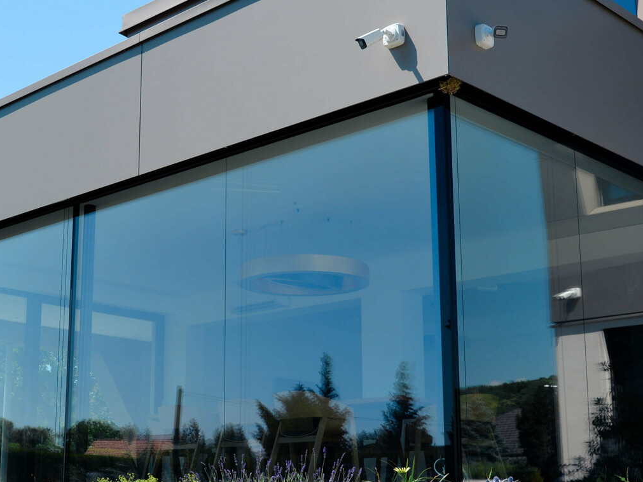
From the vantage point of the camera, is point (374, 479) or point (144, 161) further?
point (144, 161)

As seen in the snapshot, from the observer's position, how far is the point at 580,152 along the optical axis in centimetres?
876

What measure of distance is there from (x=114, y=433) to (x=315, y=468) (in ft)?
9.28

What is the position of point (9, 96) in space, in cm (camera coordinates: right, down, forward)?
(-377, -176, 1094)

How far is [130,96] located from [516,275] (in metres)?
4.46

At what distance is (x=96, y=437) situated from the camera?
9.66 metres

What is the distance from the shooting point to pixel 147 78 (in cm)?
955

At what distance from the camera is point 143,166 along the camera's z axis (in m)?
9.43

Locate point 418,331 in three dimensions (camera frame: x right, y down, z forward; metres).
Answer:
(0.71, 0.69, 7.23)

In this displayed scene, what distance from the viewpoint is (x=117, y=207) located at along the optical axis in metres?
10.0

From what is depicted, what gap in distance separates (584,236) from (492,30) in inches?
86.3

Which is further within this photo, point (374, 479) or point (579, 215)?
point (579, 215)

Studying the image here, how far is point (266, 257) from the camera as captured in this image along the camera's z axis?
27.6ft

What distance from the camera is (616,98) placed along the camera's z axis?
347 inches

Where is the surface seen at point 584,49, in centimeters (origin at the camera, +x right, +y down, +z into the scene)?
(221, -164, 852)

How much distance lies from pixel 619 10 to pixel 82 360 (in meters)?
6.36

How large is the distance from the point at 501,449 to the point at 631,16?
14.2 ft

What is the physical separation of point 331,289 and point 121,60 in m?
3.76

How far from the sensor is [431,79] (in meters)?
7.17

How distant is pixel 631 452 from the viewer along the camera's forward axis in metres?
8.67
